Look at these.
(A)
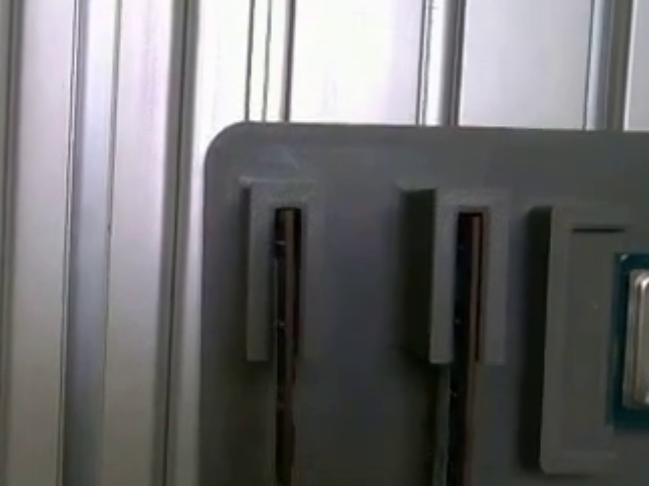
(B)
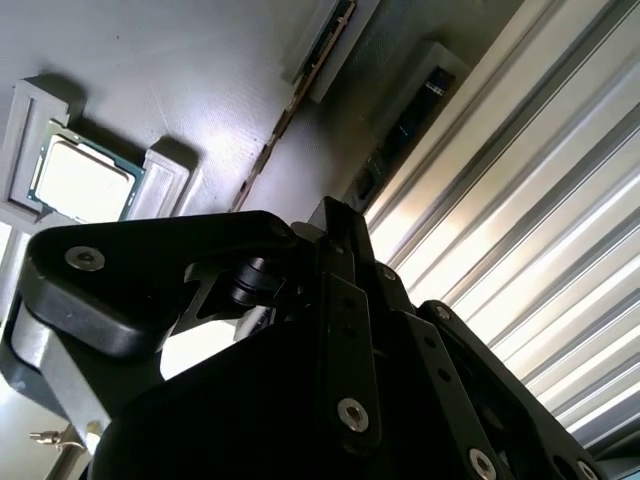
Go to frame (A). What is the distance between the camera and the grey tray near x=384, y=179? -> 17.9 cm.
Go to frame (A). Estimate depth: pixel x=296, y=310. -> 17.0 cm.
